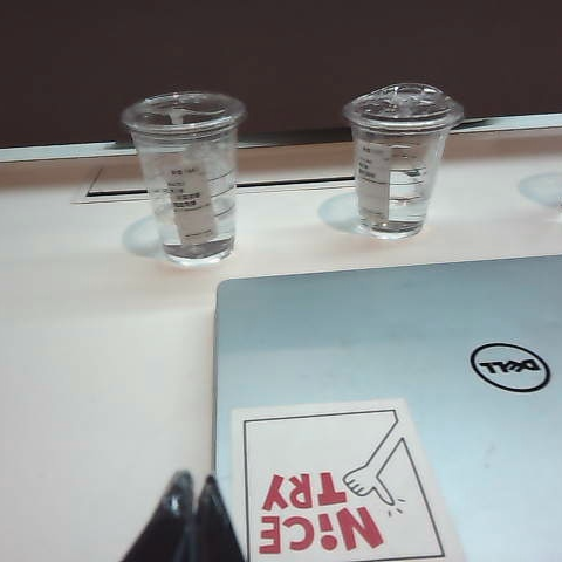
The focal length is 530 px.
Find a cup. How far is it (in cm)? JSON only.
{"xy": [183, 131], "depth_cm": 38.3}
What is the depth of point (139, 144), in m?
0.400
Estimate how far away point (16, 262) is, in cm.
47.7
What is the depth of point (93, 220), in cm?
54.5
